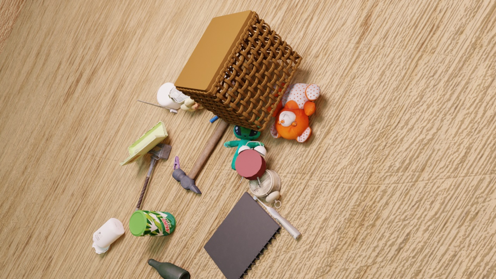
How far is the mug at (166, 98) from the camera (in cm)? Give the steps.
Opposite edges: (168, 82), (168, 108)
True size across the view ≈ 9.8 cm
Size in pixels = 108 - 82 = 26 px
Focal length ≈ 360 px
Depth = focal length * true size / size in pixels = 360 * 9.8 / 26 = 135.7 cm
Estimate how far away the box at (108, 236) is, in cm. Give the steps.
Opposite edges: (93, 248), (120, 221)
True size across the view ≈ 14.5 cm
Size in pixels = sqrt((120 - 93)^2 + (248 - 221)^2) = 38 px
Depth = focal length * true size / size in pixels = 360 * 14.5 / 38 = 137.4 cm
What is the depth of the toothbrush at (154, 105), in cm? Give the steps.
Opposite edges: (136, 100), (177, 112)
True size across the view ≈ 15.2 cm
Size in pixels = sqrt((177 - 136)^2 + (112 - 100)^2) = 43 px
Depth = focal length * true size / size in pixels = 360 * 15.2 / 43 = 127.3 cm
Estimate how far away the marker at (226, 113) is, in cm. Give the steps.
Opposite edges: (213, 104), (239, 120)
True size across the view ≈ 10.5 cm
Size in pixels = sqrt((239 - 213)^2 + (120 - 104)^2) = 31 px
Depth = focal length * true size / size in pixels = 360 * 10.5 / 31 = 121.9 cm
